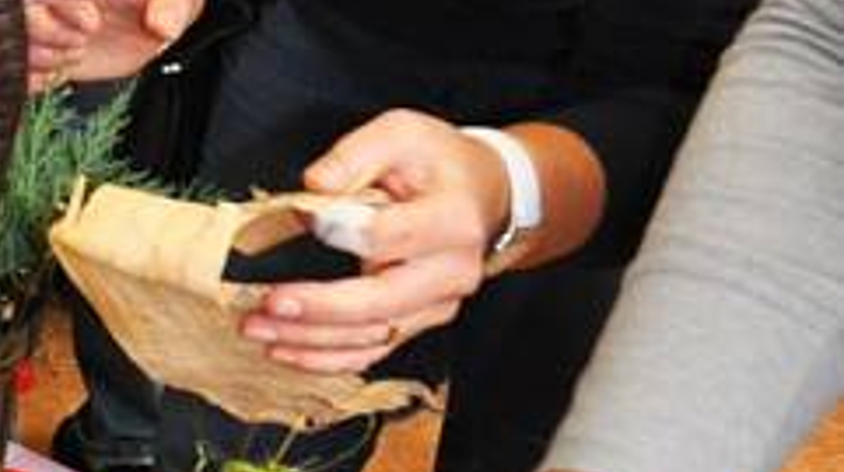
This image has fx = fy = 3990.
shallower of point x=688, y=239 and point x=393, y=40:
Point x=688, y=239.
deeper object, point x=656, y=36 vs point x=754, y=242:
Point x=656, y=36.
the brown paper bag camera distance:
1.69 m.
